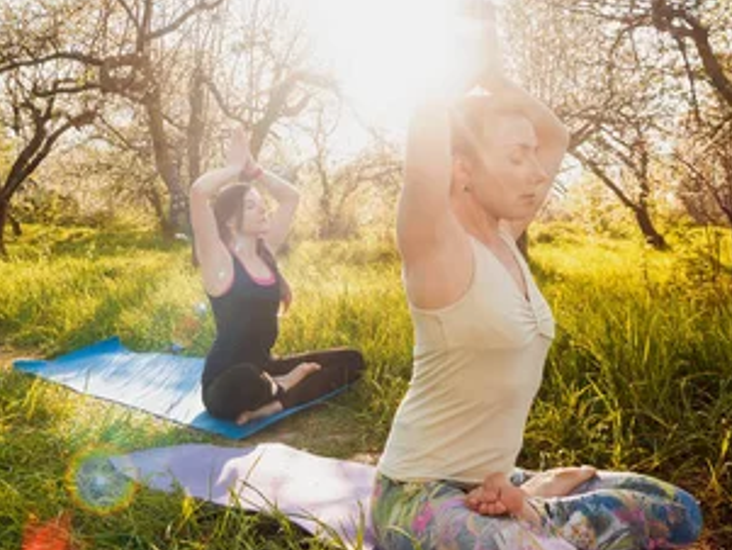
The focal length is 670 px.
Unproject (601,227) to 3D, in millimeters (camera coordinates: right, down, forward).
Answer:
(3545, -778, 10976)

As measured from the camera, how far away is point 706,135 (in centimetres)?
736

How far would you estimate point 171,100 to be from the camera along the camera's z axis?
42.9ft

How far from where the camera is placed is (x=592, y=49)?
10.5 metres

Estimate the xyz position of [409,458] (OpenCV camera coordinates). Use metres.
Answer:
(0.13, 0.61, 2.37)

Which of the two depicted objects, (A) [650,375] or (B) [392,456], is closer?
(B) [392,456]

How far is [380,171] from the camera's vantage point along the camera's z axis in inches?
561

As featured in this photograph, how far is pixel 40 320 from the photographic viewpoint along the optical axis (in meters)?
6.86

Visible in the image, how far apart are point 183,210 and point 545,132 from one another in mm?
10532

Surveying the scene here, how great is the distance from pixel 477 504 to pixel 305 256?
37.5 ft

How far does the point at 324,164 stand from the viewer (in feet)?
62.4

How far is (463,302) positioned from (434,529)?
2.34 ft

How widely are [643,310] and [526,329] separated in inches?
126

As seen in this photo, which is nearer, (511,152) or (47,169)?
(511,152)

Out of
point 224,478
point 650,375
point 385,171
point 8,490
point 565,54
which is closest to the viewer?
point 8,490

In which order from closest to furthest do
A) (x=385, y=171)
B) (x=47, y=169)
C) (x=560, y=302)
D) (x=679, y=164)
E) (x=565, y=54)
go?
(x=560, y=302)
(x=679, y=164)
(x=565, y=54)
(x=385, y=171)
(x=47, y=169)

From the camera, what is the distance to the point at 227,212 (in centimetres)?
442

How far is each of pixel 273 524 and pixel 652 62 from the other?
6.20 metres

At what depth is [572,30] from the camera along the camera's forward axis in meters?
10.7

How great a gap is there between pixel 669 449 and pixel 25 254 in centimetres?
1183

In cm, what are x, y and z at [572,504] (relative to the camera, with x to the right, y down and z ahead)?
(73, 83, 266)

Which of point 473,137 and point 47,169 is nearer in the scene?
point 473,137

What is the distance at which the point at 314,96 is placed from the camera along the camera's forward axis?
494 inches
